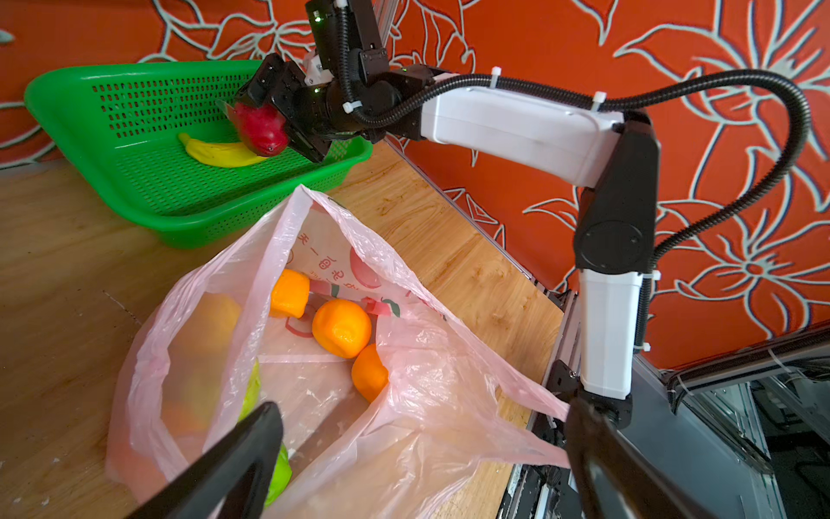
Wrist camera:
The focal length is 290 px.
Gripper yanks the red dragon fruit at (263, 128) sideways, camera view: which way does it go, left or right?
Right.
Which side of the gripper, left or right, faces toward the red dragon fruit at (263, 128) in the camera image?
Left.
